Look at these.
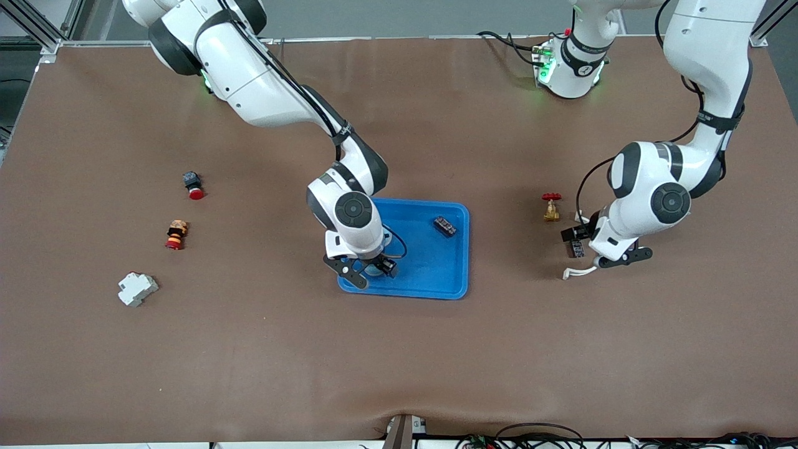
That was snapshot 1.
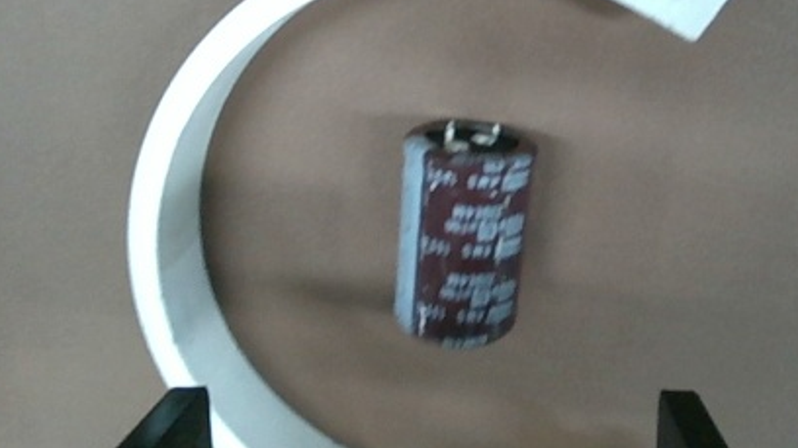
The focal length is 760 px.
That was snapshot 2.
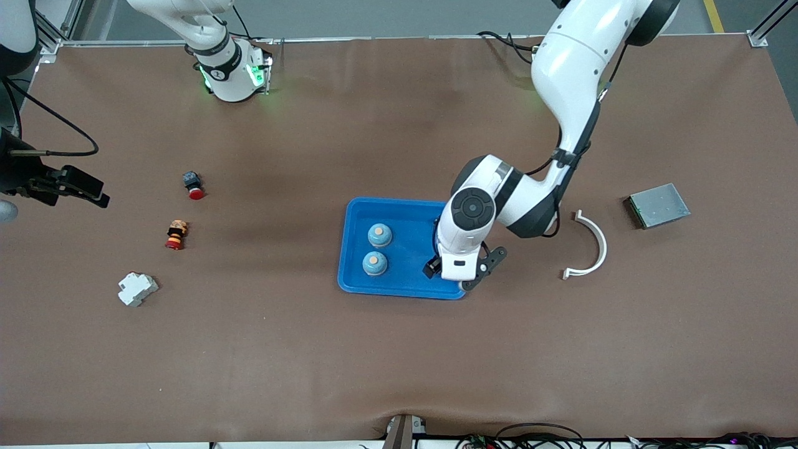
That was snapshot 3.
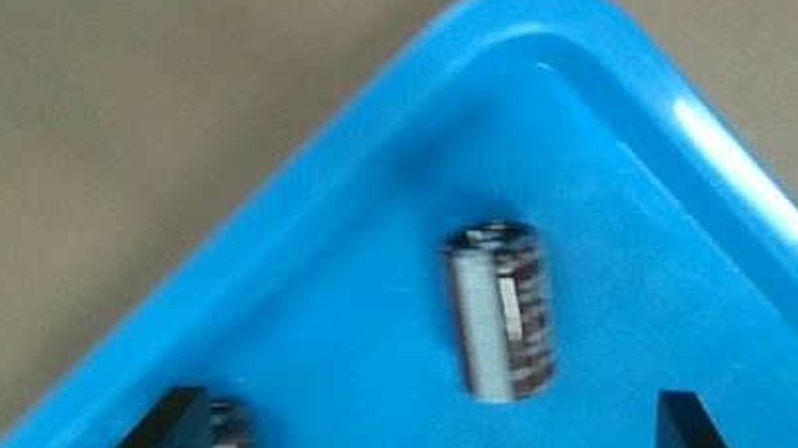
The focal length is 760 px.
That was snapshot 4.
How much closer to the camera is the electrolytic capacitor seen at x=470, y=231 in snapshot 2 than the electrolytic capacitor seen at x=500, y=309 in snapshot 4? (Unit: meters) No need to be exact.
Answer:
0.05 meters
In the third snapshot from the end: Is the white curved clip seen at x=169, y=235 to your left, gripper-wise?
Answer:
yes
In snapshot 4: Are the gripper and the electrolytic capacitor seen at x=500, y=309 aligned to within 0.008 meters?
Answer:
no
